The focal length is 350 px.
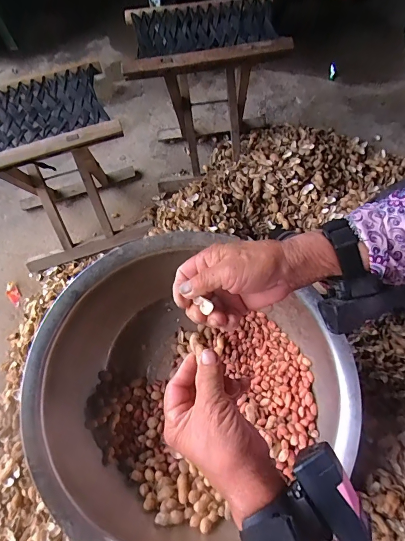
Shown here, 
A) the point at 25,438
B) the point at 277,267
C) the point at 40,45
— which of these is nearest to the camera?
the point at 277,267

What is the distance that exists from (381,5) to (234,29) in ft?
1.75

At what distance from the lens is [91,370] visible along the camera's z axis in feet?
2.01

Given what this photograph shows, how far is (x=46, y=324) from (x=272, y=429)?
0.37 metres

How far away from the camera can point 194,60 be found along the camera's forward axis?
24.23 inches

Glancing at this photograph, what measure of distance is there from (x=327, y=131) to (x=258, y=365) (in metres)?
0.66

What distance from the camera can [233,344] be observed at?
622mm

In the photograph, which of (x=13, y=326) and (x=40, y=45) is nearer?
(x=13, y=326)

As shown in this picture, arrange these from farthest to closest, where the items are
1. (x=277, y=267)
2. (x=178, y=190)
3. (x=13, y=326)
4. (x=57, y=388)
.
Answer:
(x=178, y=190)
(x=13, y=326)
(x=57, y=388)
(x=277, y=267)

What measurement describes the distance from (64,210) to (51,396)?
51.9 centimetres

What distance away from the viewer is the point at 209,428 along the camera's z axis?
0.914 ft

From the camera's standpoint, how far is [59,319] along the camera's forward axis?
509mm

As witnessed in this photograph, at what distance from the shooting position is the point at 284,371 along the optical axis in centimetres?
58.4

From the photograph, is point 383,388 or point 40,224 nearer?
point 383,388

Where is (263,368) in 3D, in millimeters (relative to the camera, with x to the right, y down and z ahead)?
(102, 165, 599)

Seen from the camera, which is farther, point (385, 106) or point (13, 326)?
point (385, 106)

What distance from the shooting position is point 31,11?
1585mm

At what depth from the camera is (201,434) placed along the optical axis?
27.9cm

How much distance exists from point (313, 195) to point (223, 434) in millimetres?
638

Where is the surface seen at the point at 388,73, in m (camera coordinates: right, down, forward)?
(0.522, -0.553, 0.982)

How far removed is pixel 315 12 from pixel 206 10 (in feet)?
1.52

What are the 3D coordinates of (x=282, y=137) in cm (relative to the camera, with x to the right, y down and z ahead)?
(20.0, -33.1, 86.9)

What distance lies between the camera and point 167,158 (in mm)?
974
